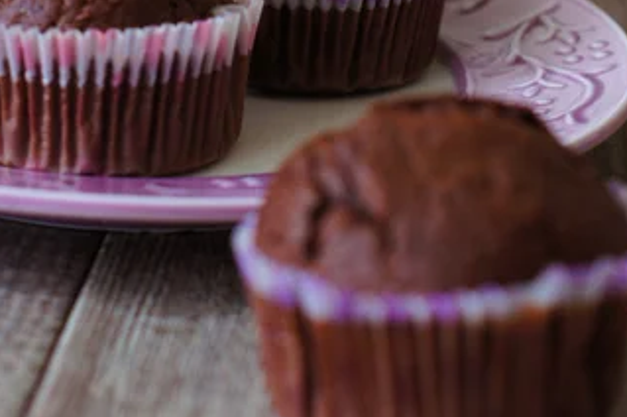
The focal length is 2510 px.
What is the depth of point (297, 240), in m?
0.42
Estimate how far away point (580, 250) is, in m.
0.42
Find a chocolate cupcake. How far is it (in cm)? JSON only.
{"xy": [93, 46], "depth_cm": 50.3}
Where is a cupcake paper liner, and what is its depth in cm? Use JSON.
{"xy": [451, 353], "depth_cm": 40.9}
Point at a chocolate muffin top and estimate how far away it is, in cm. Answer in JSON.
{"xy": [439, 201], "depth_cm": 41.6}
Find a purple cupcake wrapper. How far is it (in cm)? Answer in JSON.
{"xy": [460, 301], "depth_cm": 40.5}
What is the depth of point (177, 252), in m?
0.50
